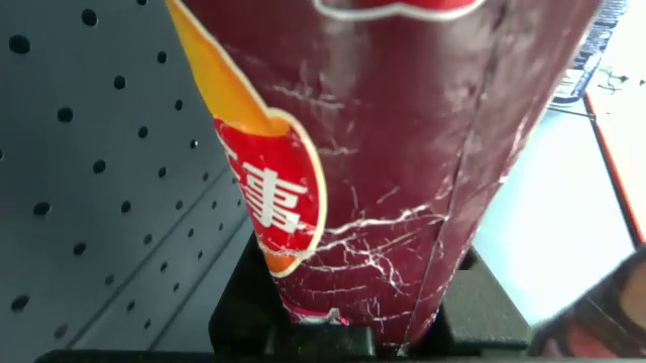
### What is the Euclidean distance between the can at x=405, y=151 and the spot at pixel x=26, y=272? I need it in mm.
142 mm

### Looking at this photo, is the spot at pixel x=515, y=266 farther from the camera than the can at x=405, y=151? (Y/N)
Y

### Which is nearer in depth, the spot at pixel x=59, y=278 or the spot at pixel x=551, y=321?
The spot at pixel x=59, y=278

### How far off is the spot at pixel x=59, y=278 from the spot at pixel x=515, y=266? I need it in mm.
276 mm

